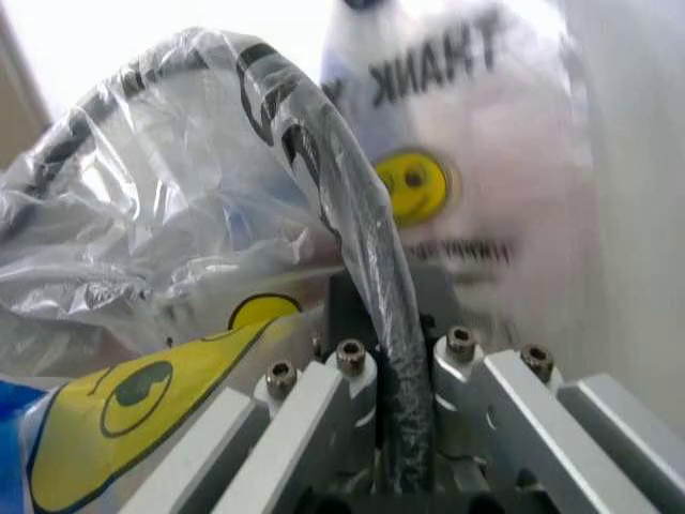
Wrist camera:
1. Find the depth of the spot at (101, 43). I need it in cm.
Around 60.3 cm.
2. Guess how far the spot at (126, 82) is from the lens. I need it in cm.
14.6 cm, roughly.
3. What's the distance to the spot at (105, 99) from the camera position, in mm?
Estimated at 151 mm.
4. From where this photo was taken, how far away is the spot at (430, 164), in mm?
Its depth is about 350 mm.
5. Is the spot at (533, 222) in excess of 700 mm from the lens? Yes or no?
No.
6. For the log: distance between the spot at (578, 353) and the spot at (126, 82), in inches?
Around 14.0 in.
